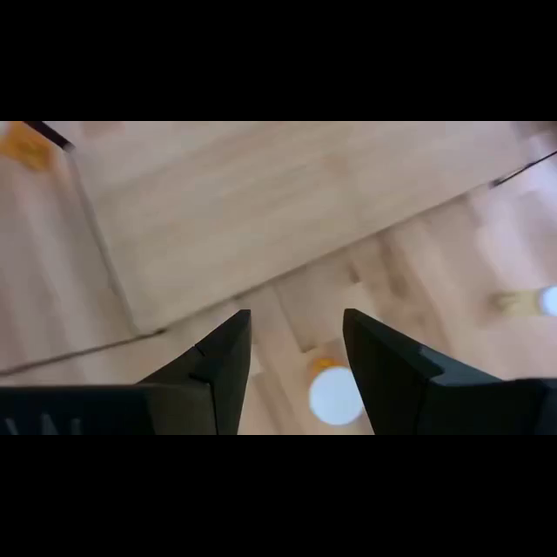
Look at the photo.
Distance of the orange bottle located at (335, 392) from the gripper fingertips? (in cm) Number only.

14.2

